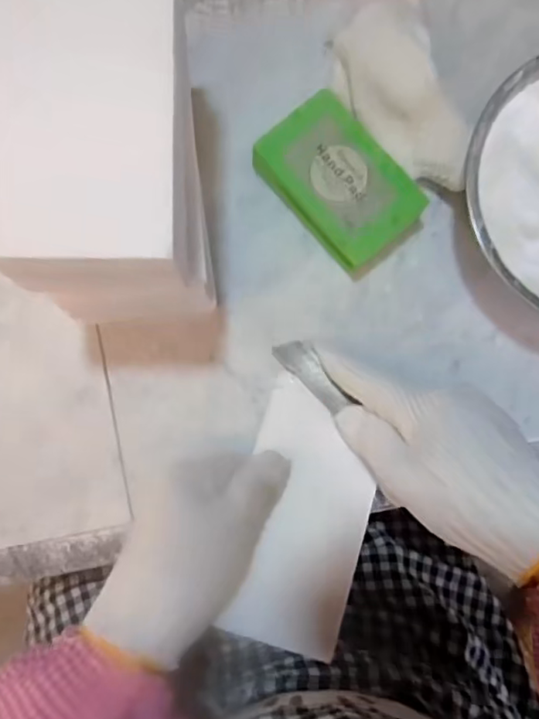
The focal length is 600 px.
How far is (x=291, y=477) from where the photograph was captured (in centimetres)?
34.6

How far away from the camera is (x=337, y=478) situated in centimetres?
34.8

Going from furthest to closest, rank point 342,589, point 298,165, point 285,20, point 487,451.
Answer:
point 285,20
point 298,165
point 342,589
point 487,451

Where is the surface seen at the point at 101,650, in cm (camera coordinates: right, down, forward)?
(-7.4, 13.0, 26.1)

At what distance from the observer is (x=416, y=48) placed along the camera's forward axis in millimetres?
362

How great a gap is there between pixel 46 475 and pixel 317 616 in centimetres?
17.9

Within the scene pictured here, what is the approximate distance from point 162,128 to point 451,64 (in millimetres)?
251

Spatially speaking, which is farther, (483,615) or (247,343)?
(483,615)

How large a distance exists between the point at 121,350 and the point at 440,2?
12.21 inches

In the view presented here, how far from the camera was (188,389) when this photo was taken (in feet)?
1.221

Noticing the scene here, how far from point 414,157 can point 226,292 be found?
0.463ft

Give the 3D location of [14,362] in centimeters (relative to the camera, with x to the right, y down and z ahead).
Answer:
(-15.5, 0.3, 36.8)

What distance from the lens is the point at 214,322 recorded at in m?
0.377

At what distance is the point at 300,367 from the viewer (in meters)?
0.368

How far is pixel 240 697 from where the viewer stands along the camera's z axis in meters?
0.343

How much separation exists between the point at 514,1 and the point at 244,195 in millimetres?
221

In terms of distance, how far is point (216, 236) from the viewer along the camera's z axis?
386mm

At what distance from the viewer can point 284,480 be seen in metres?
0.335

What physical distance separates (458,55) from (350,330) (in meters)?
0.199

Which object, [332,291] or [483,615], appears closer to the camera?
[332,291]

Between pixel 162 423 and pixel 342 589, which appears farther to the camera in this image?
pixel 162 423

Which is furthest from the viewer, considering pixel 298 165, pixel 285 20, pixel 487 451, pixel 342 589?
pixel 285 20

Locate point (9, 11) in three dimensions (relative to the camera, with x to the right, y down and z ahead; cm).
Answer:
(-10.4, -13.8, 25.2)
